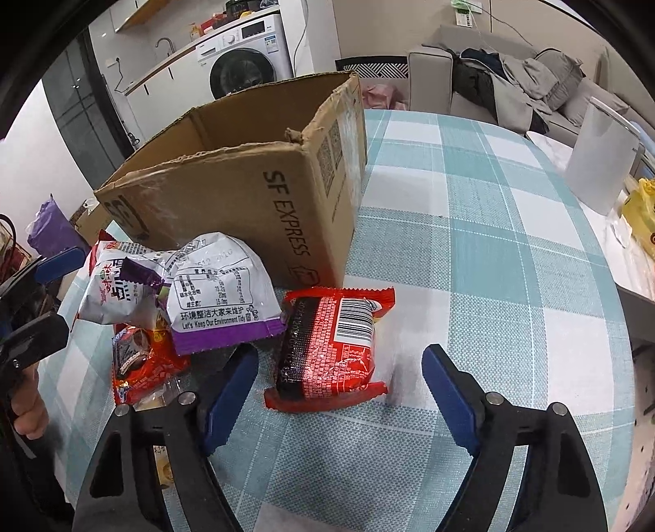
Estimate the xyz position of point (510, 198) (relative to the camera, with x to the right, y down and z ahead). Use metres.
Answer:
(0.175, -0.087, 0.203)

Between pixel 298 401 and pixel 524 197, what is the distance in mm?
278

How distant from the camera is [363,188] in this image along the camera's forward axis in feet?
0.75

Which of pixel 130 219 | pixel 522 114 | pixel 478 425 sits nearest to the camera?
pixel 478 425

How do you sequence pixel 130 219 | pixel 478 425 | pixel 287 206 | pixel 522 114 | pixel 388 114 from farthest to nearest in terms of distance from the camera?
1. pixel 522 114
2. pixel 388 114
3. pixel 130 219
4. pixel 287 206
5. pixel 478 425

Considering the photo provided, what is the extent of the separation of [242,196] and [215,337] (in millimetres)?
62

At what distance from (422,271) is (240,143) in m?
0.24

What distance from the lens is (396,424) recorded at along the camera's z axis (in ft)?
0.38

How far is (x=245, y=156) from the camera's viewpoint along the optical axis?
0.08 meters

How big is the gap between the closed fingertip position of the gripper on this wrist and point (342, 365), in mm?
20

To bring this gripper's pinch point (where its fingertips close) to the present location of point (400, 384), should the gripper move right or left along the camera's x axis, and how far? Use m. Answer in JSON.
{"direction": "right", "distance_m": 0.032}

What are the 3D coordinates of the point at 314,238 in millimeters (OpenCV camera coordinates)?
(-12, -22, 123)

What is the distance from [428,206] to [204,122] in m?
0.26

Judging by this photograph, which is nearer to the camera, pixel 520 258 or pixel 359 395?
pixel 359 395

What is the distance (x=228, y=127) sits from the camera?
0.22m

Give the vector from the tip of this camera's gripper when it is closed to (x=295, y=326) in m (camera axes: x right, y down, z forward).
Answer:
(-0.023, -0.016, -0.008)

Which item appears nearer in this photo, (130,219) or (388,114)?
(130,219)

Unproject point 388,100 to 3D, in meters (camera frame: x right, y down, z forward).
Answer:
(0.338, -1.259, 1.369)

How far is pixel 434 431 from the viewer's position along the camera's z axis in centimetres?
11.0

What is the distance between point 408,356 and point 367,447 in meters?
0.06

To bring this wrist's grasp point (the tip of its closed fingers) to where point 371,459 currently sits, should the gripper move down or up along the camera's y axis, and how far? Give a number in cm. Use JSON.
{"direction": "down", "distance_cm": 5.4}

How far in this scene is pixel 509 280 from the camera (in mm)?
154

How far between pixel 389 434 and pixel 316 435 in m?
0.04

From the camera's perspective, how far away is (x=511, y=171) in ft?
0.76

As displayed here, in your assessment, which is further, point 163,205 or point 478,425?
point 163,205

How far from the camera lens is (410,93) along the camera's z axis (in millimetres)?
835

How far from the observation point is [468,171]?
0.23 meters
